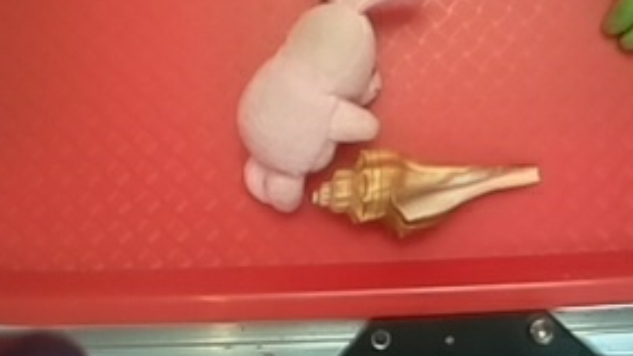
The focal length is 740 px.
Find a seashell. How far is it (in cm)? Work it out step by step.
Position in the image: (408, 189)
Edges: (421, 229), (428, 164)
Span in pixels = sqrt((428 - 421)^2 + (229 - 164)^2) = 65 px
Physical span ≈ 2.5 cm
Distance = focal length * physical span / span in pixels = 740 * 2.5 / 65 = 28.5 cm
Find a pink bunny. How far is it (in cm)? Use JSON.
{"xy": [309, 92], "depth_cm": 25.7}
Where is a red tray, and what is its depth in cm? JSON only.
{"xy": [57, 220], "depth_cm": 28.5}
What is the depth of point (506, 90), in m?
0.291
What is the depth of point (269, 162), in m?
0.261
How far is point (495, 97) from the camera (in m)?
0.291
